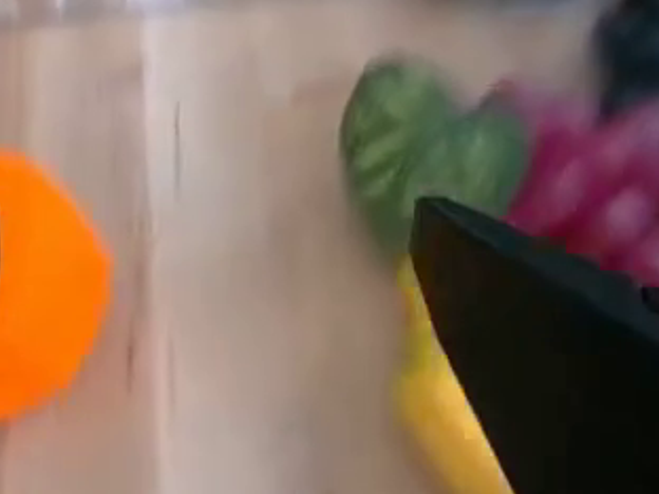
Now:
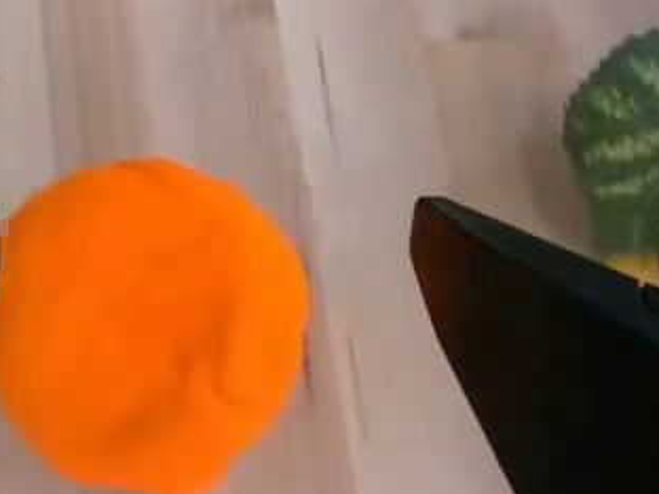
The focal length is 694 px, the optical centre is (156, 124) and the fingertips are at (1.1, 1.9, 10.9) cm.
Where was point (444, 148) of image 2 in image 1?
[268, 182]
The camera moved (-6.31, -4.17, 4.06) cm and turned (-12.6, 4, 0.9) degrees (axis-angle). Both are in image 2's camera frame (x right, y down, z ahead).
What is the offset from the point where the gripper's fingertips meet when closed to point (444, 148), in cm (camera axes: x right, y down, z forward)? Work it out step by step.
Same point in image 1: (268, 182)
Lens distortion: small
With the camera's turn undone = (268, 182) rotated by (12.6, -4, -0.9) degrees = (219, 27)
Shift in x = 219 - 444 = -225 px
Pixels from centre = 219 - 156 = 63 px
Depth = (focal length * move right - pixels from centre * move ahead) / shift = (694 * (-6.31) - 63 * 4.06) / (-225) = (-4379.14 - 255.78) / (-225) = -4634.92 / (-225) = 20.6 cm
Right of the camera = (x - centre x) * depth / focal length = (444 - 156) * 20.6 / 694 = 8.5 cm
Down from the camera = (y - centre y) * depth / focal length = (148 - 124) * 20.6 / 694 = 0.7 cm
Offset = (right, down, depth) - fingertips = (8.5, 0.7, 20.6) - (1.1, 1.9, 10.9) = (7.4, -1.2, 9.7) cm
If I closed now, would that point be between the fingertips? no
